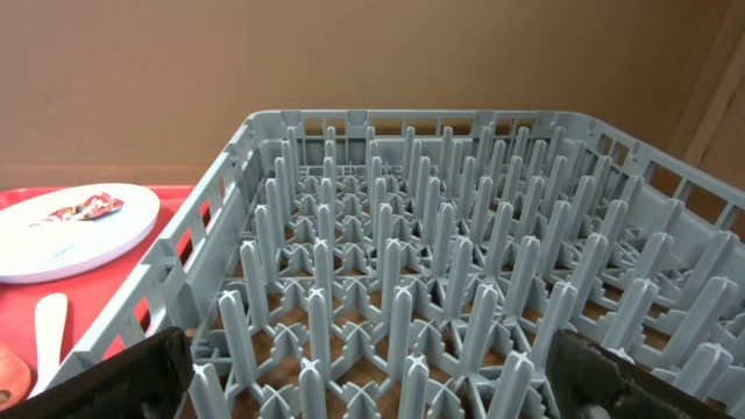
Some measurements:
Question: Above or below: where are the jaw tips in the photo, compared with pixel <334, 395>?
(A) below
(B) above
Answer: B

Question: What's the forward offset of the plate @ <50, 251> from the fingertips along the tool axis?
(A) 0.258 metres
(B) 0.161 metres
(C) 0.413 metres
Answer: A

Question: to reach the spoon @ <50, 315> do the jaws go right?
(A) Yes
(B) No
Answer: B

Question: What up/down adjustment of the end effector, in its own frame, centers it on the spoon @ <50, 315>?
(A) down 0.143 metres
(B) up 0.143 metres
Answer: A

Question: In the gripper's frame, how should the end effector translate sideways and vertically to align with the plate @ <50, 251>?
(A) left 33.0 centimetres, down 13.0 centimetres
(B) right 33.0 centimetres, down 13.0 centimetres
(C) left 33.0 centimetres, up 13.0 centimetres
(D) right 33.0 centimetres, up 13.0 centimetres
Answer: A

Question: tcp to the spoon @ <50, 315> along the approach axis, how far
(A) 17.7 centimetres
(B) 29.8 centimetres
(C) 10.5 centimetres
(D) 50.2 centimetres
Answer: A

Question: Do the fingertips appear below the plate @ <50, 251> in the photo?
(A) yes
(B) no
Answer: A

